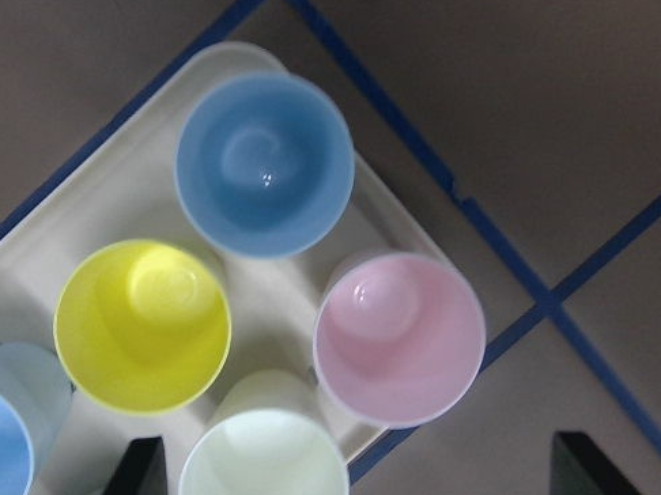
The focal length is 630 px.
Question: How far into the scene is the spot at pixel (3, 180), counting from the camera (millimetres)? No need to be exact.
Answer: 337 mm.

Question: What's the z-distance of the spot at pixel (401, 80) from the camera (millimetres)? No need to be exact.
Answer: Roughly 346 mm.

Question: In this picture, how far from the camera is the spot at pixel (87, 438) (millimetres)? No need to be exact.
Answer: Depth: 358 mm.

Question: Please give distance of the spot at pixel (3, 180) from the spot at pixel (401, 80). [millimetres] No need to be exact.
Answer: Somewhere around 225 mm.

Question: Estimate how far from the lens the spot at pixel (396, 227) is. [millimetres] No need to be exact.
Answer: Its depth is about 353 mm.

